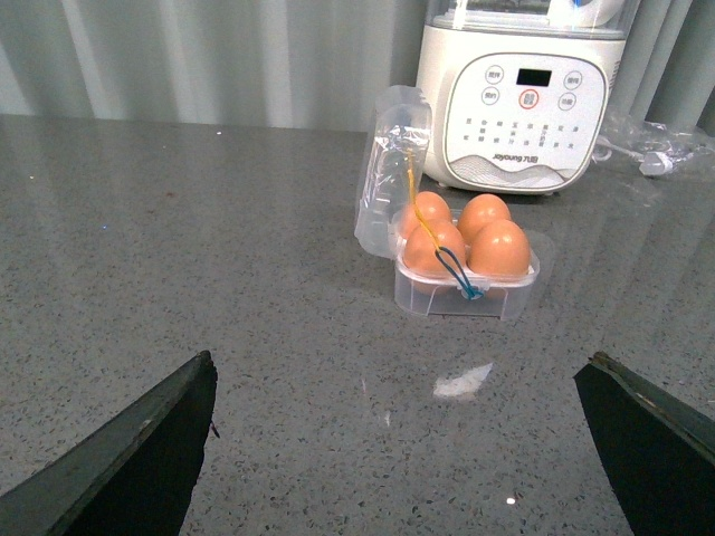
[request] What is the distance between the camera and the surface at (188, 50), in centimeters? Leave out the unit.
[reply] 69.6
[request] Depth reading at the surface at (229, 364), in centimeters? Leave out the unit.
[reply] 27.4
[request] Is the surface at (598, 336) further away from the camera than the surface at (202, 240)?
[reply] nope
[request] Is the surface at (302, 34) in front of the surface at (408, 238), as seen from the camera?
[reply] nope
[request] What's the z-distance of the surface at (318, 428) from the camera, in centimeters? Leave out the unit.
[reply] 23.7
